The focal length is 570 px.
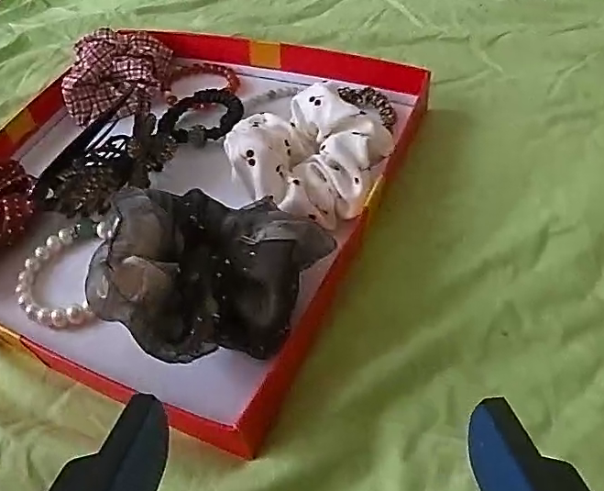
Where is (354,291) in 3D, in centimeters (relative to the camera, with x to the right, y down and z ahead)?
(2.5, 2.2, 27.0)

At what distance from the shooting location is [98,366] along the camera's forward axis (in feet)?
0.821

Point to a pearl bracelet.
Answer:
(49, 285)

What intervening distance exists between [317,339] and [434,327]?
0.054 metres

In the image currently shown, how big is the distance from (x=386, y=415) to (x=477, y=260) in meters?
0.097

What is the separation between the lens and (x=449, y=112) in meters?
0.358

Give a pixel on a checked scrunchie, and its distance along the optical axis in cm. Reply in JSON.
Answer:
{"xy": [117, 70], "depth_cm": 38.0}

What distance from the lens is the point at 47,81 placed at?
44.2 cm

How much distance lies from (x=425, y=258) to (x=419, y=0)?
305 millimetres

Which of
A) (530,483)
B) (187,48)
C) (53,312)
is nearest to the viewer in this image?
(530,483)

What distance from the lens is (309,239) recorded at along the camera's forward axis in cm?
23.1

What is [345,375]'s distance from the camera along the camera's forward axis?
23.6 cm

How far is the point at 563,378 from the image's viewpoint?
0.735ft

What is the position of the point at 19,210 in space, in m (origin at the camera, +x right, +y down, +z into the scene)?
(-0.167, -0.021, 0.303)

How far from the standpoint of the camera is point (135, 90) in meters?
0.337

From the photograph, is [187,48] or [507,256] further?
[187,48]

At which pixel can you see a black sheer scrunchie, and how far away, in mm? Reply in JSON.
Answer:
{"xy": [209, 276], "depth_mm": 223}

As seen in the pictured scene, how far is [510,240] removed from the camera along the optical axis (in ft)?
0.917

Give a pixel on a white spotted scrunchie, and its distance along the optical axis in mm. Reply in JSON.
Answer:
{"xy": [319, 157], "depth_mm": 288}

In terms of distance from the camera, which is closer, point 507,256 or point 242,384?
point 242,384

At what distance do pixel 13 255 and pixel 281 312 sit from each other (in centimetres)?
18.3

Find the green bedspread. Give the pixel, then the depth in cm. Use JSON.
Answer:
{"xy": [603, 313], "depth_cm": 24.4}

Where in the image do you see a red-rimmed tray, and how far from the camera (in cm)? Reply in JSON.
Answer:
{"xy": [227, 437], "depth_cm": 20.4}
